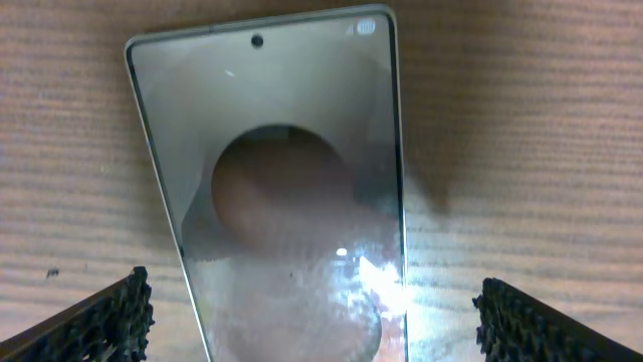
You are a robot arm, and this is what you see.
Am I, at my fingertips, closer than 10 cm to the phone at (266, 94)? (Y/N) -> Y.
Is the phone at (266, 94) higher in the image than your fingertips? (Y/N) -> Y.
